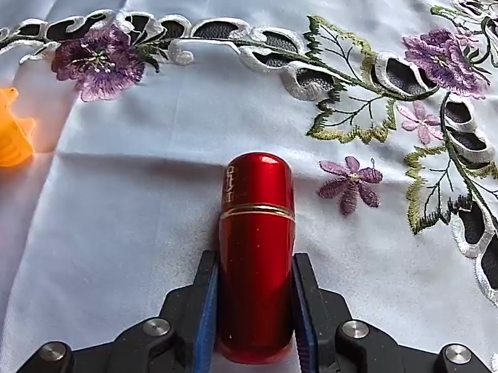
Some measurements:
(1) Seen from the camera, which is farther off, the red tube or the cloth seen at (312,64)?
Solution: The cloth
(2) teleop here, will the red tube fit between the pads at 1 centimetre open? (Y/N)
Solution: N
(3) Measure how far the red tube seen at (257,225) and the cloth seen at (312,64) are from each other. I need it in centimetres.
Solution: 10.6 centimetres
